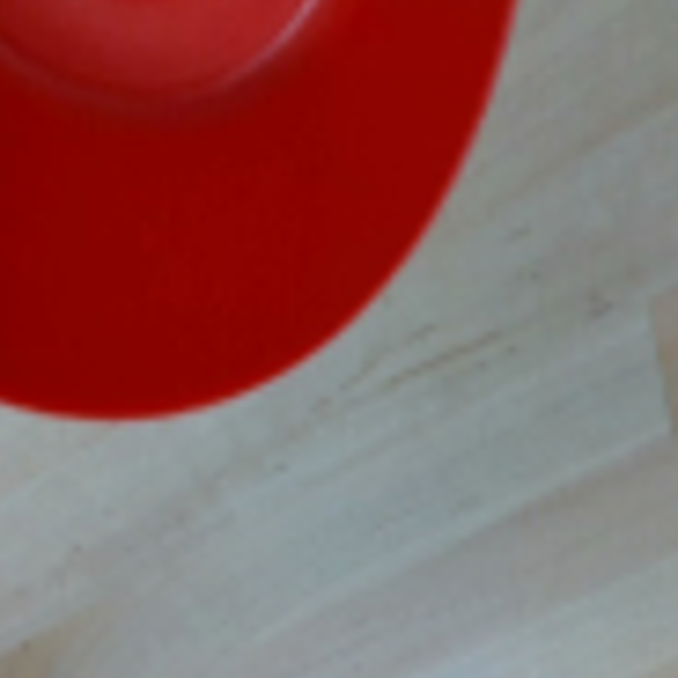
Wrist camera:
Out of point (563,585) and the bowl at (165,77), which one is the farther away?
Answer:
point (563,585)
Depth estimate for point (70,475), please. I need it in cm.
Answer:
22.6
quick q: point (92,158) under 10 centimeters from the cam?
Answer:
No.
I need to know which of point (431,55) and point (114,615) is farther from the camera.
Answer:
point (114,615)
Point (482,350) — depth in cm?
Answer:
22.1
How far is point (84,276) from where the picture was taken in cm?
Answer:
16.1
